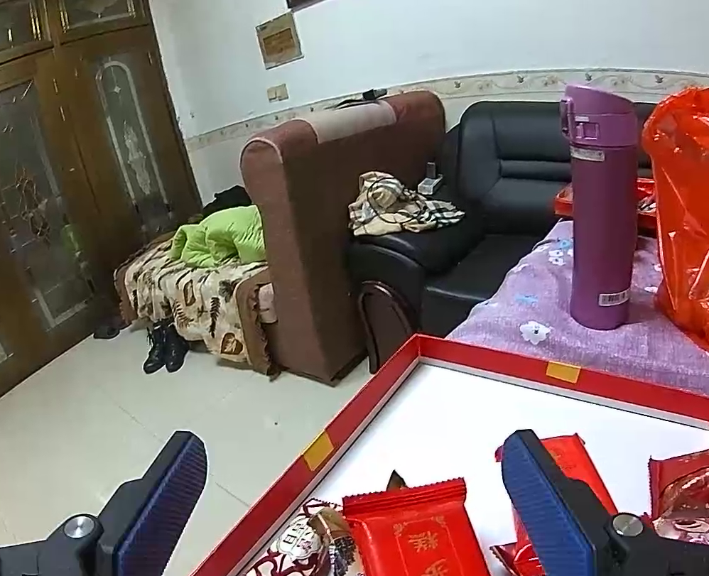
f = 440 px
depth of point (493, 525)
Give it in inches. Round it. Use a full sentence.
Point (493, 525) appears at a camera distance of 9 in.
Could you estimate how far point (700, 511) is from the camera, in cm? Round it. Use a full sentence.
From the lens, point (700, 511) is about 16 cm away.
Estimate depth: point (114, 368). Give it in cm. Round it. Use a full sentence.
From the lens, point (114, 368) is about 209 cm away.
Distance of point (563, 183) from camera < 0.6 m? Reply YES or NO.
NO.
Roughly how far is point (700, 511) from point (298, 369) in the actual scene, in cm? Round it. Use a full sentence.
The distance of point (700, 511) from point (298, 369) is about 156 cm.
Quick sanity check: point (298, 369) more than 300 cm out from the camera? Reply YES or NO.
NO.
